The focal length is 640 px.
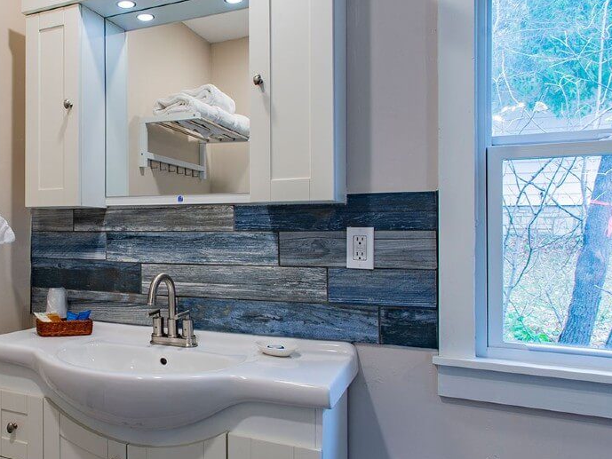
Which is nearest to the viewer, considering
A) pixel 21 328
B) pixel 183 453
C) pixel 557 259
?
pixel 183 453

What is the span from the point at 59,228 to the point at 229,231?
591mm

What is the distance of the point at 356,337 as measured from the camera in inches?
66.1

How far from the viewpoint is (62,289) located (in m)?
1.89

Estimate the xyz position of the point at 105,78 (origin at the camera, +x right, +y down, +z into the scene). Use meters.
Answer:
(-0.60, -0.46, 1.84)

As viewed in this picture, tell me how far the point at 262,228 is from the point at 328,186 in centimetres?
26

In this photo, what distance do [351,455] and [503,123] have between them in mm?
884

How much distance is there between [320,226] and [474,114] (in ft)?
1.44

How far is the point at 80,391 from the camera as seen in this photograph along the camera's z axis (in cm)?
131

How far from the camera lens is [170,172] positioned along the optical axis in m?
1.78

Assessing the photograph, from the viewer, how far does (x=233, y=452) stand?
134cm

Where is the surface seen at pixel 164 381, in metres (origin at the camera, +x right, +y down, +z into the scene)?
(-0.28, 0.30, 1.26)

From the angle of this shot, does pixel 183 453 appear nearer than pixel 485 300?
Yes

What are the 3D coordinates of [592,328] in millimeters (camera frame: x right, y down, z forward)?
(606, 216, 1619)

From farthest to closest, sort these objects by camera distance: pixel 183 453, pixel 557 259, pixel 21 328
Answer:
1. pixel 21 328
2. pixel 557 259
3. pixel 183 453

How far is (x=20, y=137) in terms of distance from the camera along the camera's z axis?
6.19 ft

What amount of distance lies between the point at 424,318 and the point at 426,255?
15 cm

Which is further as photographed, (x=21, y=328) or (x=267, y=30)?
(x=21, y=328)

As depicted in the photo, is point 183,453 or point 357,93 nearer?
point 183,453

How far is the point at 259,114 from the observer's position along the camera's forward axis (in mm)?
1608

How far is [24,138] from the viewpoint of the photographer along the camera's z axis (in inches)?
74.8

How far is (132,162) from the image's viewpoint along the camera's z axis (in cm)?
182

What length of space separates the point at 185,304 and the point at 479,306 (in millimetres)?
750
